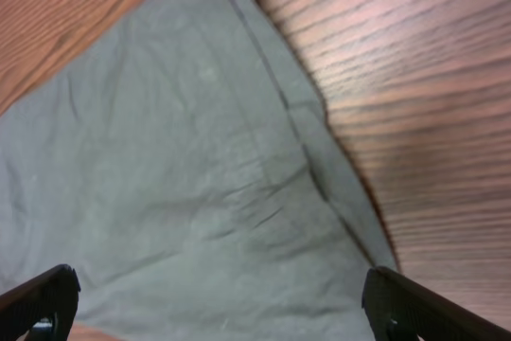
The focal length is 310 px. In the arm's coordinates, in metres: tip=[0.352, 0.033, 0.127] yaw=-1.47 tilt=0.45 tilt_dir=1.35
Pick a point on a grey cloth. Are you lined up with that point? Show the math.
Grey cloth: at (159, 174)
Spot straight below the gripper: (304, 168)
Error right in the picture ≈ -0.126 m
Error up in the picture ≈ -0.023 m
Picture right, in the arm's axes = (cos(yaw), sin(yaw)) = (cos(-1.47), sin(-1.47)) = (0.101, -0.995)
Picture up, in the arm's axes = (-sin(yaw), cos(yaw)) = (0.995, 0.101)
Move = error right · picture right + error up · picture up = -0.126 · (0.101, -0.995) + (-0.023) · (0.995, 0.101) = (-0.036, 0.123) m
New position = tip + move = (0.352, 0.033) + (-0.036, 0.123) = (0.316, 0.156) m
Distance to move = √((-0.036)² + 0.123²) = 0.128 m
Lined up (within 0.02 m)? 0.128 ≥ 0.02, so no
